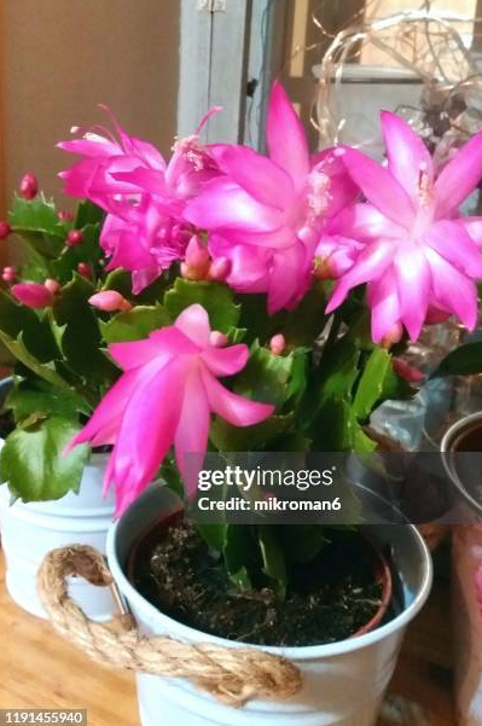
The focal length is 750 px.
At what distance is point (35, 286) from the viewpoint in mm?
418

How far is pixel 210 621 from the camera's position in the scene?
18.8 inches

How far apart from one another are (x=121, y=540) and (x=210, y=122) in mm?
1186

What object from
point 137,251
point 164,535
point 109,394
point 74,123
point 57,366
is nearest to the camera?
point 109,394

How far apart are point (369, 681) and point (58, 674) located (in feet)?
0.85

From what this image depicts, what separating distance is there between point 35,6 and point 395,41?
0.59 meters

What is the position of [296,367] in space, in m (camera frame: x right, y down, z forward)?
(0.03, 0.00, 0.42)

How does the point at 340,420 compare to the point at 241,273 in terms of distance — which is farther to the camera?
the point at 340,420

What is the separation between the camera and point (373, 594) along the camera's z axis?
0.50 meters

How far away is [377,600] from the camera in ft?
1.63

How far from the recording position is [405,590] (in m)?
0.51

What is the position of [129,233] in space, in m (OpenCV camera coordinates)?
(-0.06, -0.07, 0.38)

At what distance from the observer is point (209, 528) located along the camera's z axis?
1.49 ft

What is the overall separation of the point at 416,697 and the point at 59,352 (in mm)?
381

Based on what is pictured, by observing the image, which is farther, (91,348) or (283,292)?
(91,348)

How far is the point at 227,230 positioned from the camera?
33cm

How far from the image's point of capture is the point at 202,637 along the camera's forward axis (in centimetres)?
42

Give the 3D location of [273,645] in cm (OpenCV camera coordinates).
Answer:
(2, 17, 45)

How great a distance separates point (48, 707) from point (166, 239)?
37cm

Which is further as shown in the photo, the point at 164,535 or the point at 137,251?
the point at 164,535

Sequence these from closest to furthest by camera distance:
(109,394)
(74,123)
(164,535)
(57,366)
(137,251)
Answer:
1. (109,394)
2. (137,251)
3. (57,366)
4. (164,535)
5. (74,123)

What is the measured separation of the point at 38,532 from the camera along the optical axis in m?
0.60

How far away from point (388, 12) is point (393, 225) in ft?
4.07
